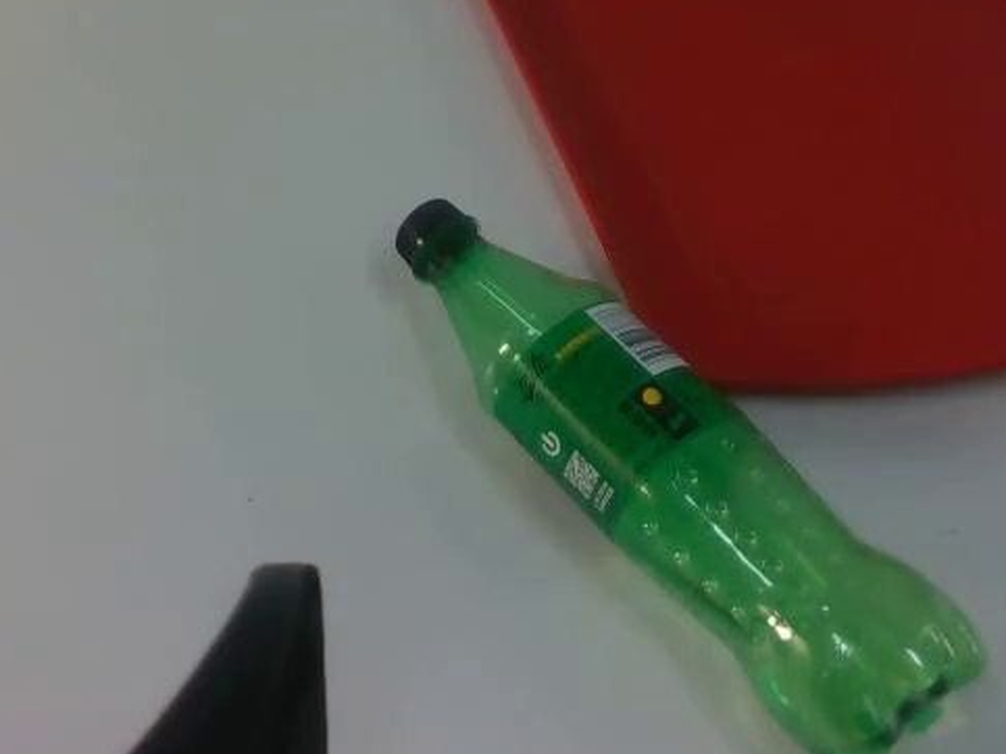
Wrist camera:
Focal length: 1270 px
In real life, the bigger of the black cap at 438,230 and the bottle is the bottle.
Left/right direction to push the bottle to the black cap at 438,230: left.
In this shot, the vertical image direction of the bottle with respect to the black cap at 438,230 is down.
